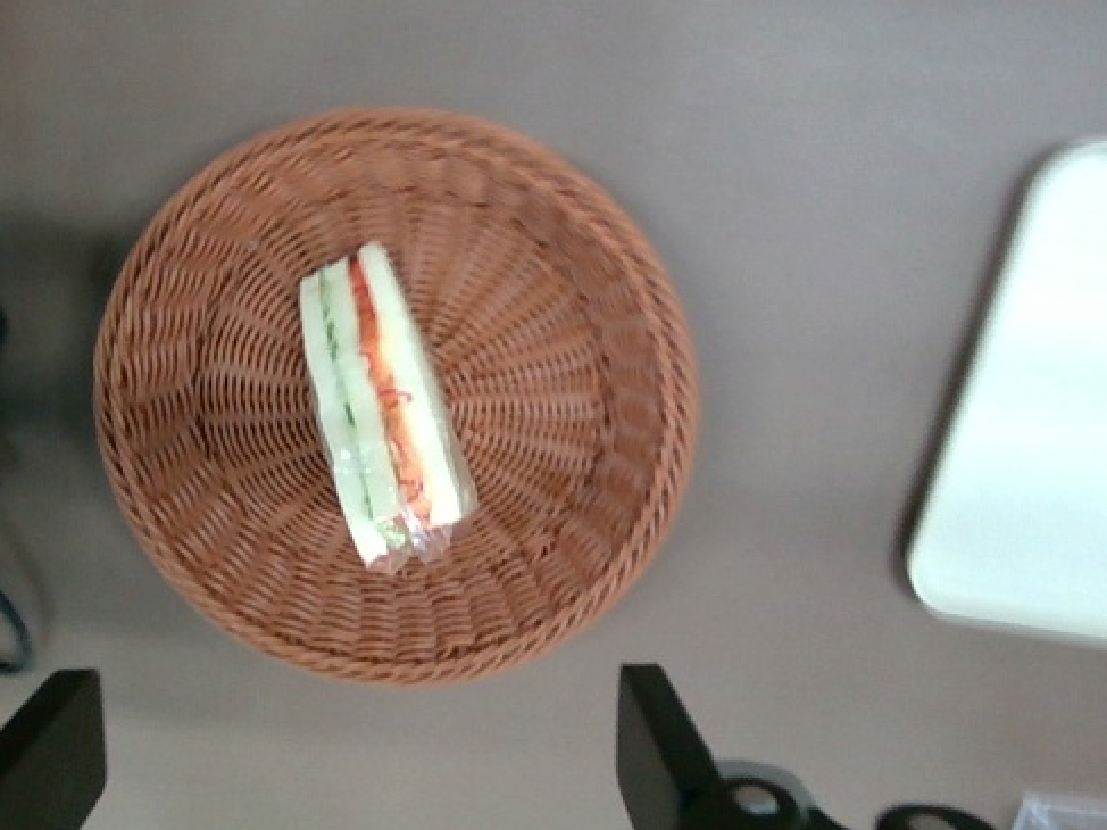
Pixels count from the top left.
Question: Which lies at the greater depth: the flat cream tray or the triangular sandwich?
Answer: The flat cream tray.

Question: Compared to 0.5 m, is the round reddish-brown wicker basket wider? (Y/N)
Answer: N.

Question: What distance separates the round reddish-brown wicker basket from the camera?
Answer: 0.457 m.

